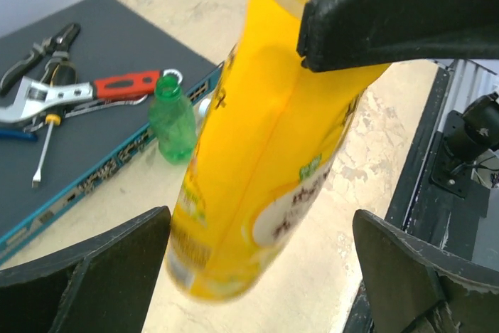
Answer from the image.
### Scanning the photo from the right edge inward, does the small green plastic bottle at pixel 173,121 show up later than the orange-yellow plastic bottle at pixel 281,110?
yes

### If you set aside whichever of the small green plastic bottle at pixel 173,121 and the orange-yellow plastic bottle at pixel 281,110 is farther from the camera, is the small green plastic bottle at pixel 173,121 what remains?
no

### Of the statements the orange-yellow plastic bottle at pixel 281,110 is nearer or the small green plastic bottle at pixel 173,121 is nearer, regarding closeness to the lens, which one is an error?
the small green plastic bottle is nearer

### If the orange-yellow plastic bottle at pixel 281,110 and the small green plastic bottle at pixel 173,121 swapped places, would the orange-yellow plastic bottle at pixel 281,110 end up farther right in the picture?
no

